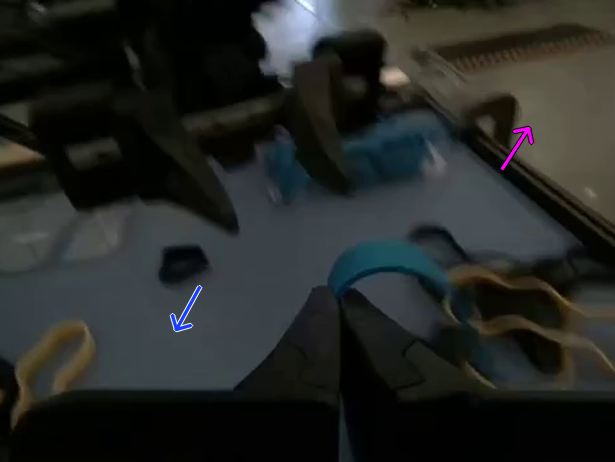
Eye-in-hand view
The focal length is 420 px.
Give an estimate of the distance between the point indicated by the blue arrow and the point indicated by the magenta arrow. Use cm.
240.6 centimeters
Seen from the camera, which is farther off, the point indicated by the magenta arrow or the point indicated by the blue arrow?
The point indicated by the magenta arrow
